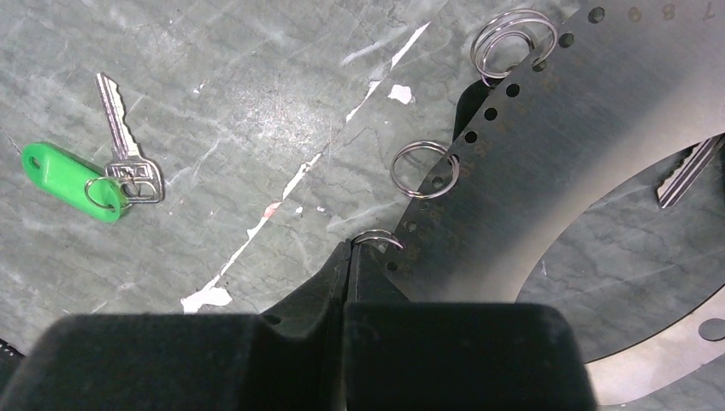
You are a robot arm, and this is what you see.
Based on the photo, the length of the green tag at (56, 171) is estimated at 5.1 cm.
